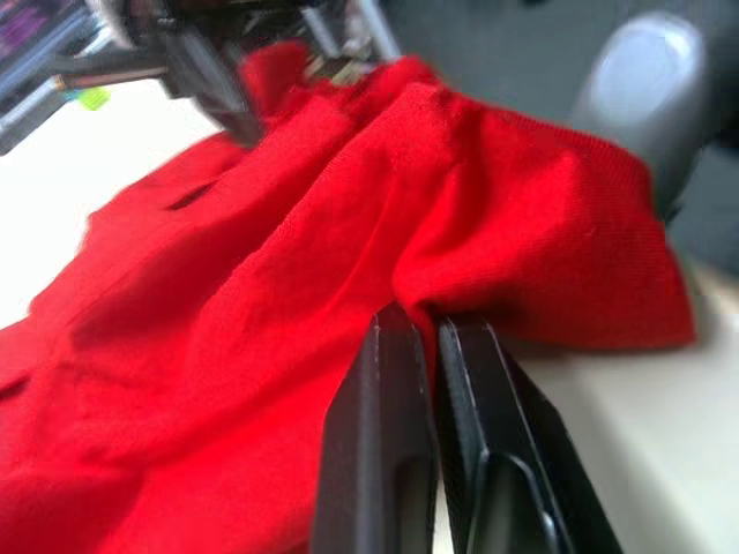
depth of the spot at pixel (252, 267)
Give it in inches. about 4.1 inches
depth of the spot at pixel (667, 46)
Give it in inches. about 9.2 inches
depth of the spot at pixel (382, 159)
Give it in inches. about 3.8 inches
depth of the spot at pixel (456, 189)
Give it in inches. about 3.6 inches
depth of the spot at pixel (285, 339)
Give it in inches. about 4.1 inches
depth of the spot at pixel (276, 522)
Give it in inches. about 3.4 inches
